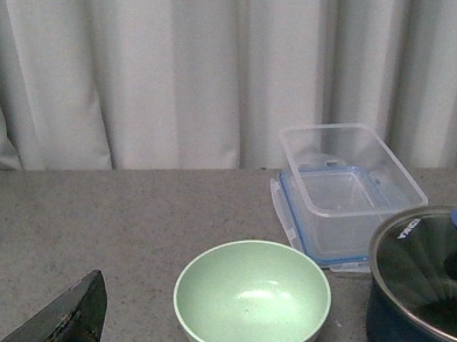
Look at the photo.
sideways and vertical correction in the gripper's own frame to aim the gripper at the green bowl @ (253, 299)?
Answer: Left: 0.5 cm, down: 25.7 cm
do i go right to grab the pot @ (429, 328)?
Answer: Yes
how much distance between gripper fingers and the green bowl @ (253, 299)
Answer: 36.2 cm
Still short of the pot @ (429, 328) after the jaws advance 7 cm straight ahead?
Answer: Yes
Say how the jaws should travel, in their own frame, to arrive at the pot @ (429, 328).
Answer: Right: 11.5 cm, down: 17.9 cm, forward: 14.8 cm
